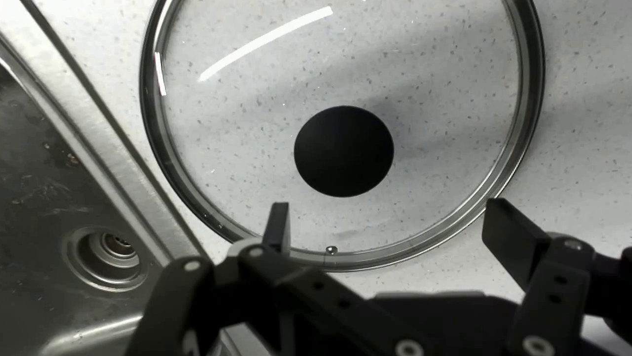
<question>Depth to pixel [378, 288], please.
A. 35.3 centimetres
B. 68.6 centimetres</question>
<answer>A</answer>
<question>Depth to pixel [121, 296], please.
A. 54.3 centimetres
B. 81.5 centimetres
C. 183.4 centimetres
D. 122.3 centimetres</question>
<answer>A</answer>
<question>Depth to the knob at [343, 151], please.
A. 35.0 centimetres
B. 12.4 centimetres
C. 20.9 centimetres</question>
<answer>C</answer>
